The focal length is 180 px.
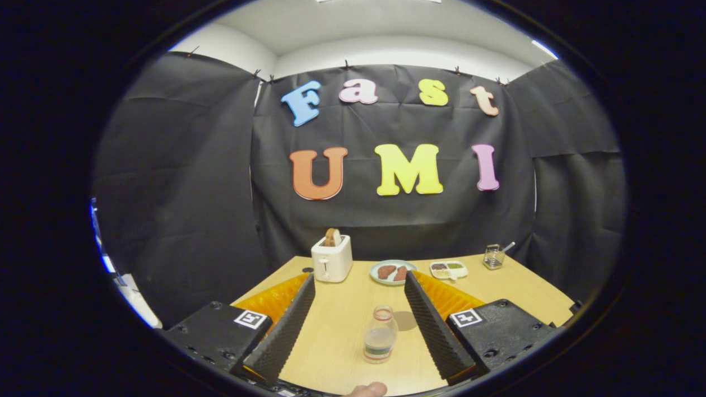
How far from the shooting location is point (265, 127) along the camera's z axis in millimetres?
940

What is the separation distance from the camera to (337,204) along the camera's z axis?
918 mm

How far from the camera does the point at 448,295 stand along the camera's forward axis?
0.303 ft

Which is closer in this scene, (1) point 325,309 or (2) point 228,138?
(1) point 325,309

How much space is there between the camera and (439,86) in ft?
2.87

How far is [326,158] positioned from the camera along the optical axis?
3.063 ft

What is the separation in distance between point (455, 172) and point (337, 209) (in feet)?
2.17

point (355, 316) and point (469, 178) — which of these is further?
point (469, 178)

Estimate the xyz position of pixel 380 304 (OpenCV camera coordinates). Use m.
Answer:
(0.079, 0.355, 0.451)

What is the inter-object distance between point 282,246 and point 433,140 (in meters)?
1.07

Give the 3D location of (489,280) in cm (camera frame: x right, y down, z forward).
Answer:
(51.6, 35.0, 47.9)

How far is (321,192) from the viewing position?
0.93 metres

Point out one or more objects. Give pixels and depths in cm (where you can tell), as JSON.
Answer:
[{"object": "plate", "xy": [392, 272], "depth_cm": 64.3}, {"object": "bottle", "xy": [380, 335]}, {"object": "toaster", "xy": [331, 258], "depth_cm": 63.1}, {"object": "small tray", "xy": [448, 270], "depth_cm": 63.4}, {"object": "table", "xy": [336, 334], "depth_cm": 32.7}]

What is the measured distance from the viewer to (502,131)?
0.81 meters

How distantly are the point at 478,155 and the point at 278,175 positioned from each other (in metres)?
1.13

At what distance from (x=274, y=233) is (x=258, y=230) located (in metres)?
0.10

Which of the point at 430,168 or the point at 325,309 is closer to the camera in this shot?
the point at 325,309

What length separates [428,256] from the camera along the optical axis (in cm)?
86.0
